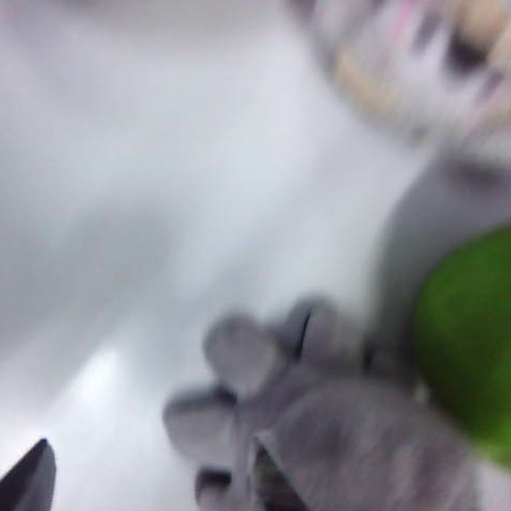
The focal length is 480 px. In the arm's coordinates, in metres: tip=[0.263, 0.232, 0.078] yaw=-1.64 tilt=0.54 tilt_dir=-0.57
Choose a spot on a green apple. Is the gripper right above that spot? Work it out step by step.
Green apple: at (472, 319)
Spot straight below the gripper: (119, 361)
Gap right in the picture ≈ 0.092 m
Gap up in the picture ≈ 0.017 m
Picture right, in the arm's axes = (cos(yaw), sin(yaw)) = (cos(-1.64), sin(-1.64)) = (-0.069, -0.998)
Picture up, in the arm's axes = (-sin(yaw), cos(yaw)) = (0.998, -0.069)
Move = gap right · picture right + gap up · picture up = 0.092 · (-0.069, -0.998) + 0.017 · (0.998, -0.069) = (0.011, -0.093) m
Target = tip + move = (0.263, 0.232) + (0.011, -0.093) = (0.274, 0.139) m
Length of the move = √(0.011² + (-0.093)²) = 0.094 m
Lined up (within 0.02 m)? 0.094 ≥ 0.02, so no
